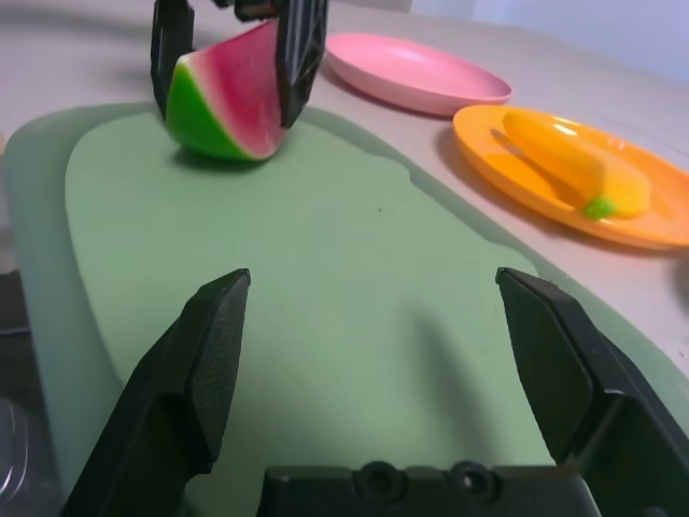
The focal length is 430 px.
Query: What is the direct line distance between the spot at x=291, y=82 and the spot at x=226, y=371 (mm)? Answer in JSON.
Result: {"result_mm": 161}
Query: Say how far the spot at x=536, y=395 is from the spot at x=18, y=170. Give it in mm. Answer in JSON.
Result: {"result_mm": 220}
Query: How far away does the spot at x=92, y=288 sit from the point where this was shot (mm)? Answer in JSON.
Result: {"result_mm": 145}
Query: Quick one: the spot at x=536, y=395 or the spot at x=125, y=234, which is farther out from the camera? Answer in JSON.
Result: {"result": "spot at x=125, y=234"}
